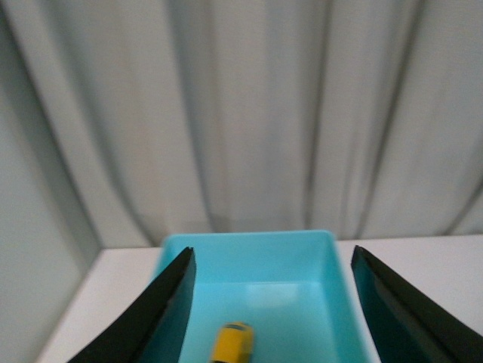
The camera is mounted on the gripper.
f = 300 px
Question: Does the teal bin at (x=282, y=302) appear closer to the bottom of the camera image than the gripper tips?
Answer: Yes.

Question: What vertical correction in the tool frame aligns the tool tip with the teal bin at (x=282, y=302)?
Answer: Viewed through the wrist-mounted camera, the teal bin at (x=282, y=302) is displaced vertically from the gripper's boresight by 31.6cm down.

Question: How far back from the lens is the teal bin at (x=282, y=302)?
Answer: In camera coordinates, the teal bin at (x=282, y=302) has a depth of 46.2cm.

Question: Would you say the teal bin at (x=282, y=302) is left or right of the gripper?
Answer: For alignment with the teal bin at (x=282, y=302), the direction of travel is right.

